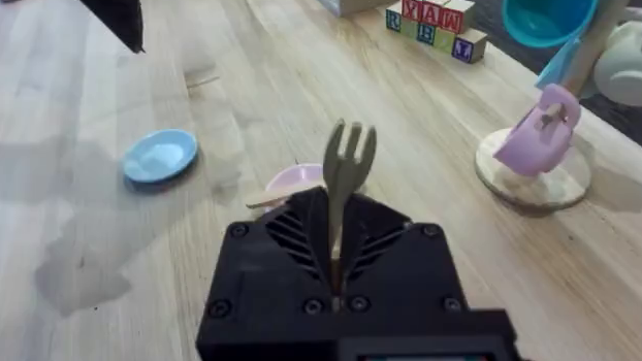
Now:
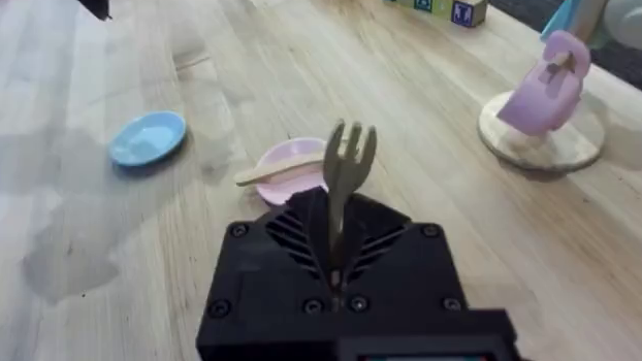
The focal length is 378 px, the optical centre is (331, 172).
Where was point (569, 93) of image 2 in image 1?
[560, 141]
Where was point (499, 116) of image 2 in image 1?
[495, 156]
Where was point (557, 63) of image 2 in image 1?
[551, 114]
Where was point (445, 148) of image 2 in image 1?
[443, 180]
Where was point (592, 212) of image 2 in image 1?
[577, 250]
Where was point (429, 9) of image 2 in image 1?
[432, 43]
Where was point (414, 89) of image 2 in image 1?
[415, 120]
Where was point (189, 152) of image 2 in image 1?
[200, 171]
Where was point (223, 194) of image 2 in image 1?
[233, 214]
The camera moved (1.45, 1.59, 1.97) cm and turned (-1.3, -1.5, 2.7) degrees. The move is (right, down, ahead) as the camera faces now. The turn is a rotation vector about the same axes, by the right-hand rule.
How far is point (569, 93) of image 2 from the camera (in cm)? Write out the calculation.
Match in image 1: (560, 141)
Lens distortion: small
With the camera's turn undone = (560, 141) rotated by (1.3, 1.5, -2.7) degrees = (572, 121)
Parallax in y = 121 - 93 = 28 px
Pixels from centre = 121 - 172 = -51 px
Depth = (focal length * move down - pixels from centre * move ahead) / parallax = (378 * 1.59 - (-51) * 1.97) / 28 = (601.02 - (-100.47)) / 28 = 701.49 / 28 = 25.1 cm
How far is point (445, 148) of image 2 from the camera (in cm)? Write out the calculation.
Match in image 1: (443, 180)
Lens distortion: small
With the camera's turn undone = (443, 180) rotated by (1.3, 1.5, -2.7) degrees = (454, 166)
Parallax in y = 166 - 148 = 18 px
Pixels from centre = 166 - 172 = -6 px
Depth = (focal length * move down - pixels from centre * move ahead) / parallax = (378 * 1.59 - (-6) * 1.97) / 18 = (601.02 - (-11.82)) / 18 = 612.84 / 18 = 34.0 cm
